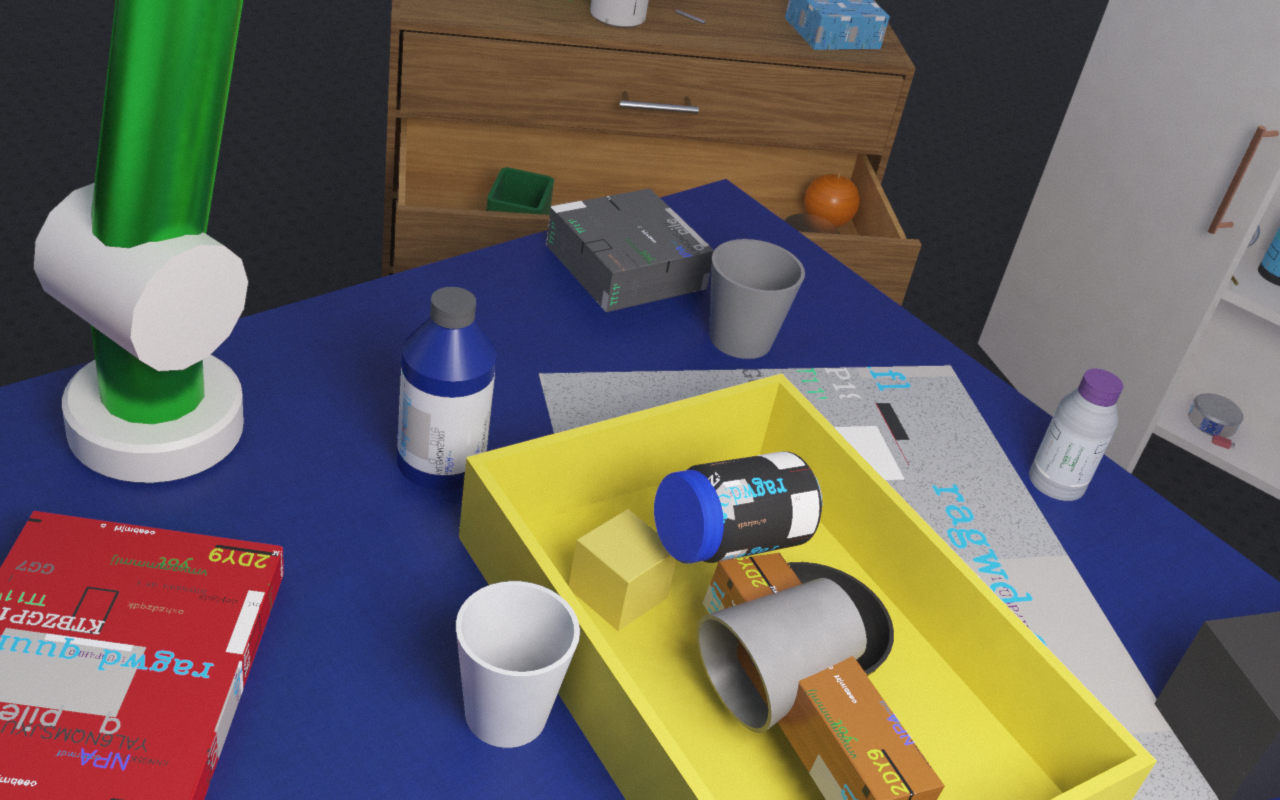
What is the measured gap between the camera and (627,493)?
3.274 feet

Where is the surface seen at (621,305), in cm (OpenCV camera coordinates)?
(-1.6, -8.2, 118.1)

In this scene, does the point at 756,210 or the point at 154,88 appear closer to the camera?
the point at 154,88

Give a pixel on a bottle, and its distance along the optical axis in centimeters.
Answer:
[445,393], 92.0 centimeters

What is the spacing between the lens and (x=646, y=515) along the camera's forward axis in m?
0.983

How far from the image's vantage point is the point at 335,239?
7.930 ft

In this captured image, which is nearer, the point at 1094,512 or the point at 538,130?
the point at 1094,512

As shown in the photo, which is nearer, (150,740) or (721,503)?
(150,740)

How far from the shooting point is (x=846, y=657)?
809mm

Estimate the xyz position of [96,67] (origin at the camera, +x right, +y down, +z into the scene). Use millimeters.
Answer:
(-1106, -676, 2763)

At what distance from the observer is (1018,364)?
7.738ft

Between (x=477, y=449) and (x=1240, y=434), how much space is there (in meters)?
1.792

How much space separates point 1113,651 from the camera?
0.952m

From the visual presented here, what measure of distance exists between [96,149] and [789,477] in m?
2.060

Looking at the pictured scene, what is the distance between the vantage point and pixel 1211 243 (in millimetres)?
1916

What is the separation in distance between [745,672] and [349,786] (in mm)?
246

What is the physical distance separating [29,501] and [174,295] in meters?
0.183

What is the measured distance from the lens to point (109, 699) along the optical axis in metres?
0.767
